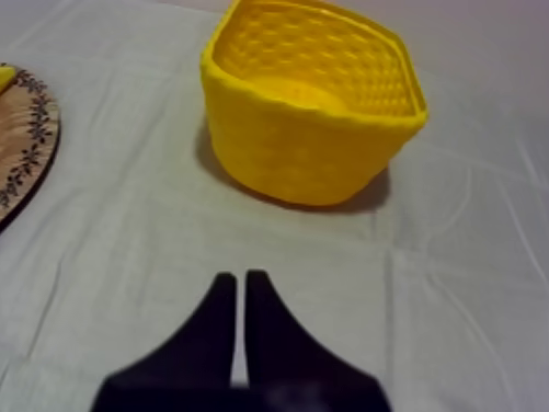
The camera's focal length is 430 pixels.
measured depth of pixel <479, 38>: 59.4 cm.
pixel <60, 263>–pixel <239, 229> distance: 14.0 cm.
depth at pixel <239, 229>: 33.3 cm.
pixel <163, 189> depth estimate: 34.4 cm.
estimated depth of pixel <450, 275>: 35.0 cm.
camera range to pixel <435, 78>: 61.2 cm.
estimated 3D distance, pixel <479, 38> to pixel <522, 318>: 46.5 cm.
